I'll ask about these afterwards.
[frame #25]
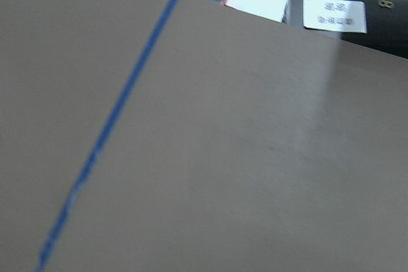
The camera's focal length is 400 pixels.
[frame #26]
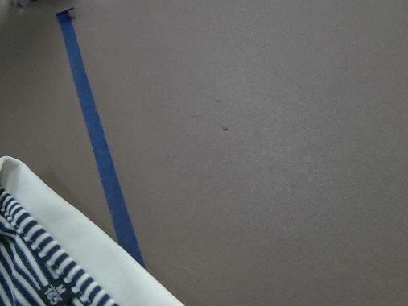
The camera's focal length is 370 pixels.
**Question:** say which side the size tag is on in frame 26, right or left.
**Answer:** left

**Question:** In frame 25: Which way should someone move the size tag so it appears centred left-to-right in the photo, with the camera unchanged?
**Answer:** left

